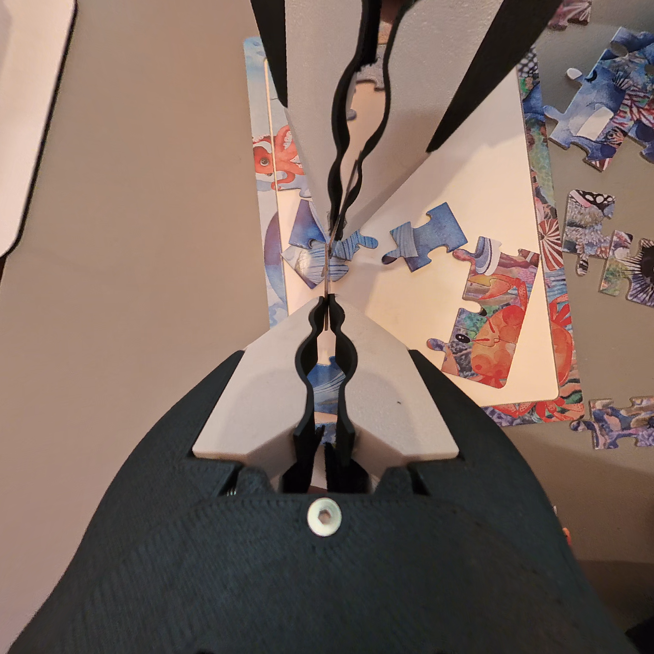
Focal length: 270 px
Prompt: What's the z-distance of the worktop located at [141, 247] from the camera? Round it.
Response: Its depth is about 20 cm.

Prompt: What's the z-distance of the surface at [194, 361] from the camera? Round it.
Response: Its depth is about 20 cm.

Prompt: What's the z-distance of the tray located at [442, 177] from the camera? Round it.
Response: Its depth is about 20 cm.

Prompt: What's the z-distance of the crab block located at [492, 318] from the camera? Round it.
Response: Its depth is about 20 cm.

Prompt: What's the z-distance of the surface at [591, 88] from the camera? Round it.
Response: Its depth is about 20 cm.

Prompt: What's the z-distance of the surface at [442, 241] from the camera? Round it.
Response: Its depth is about 20 cm.

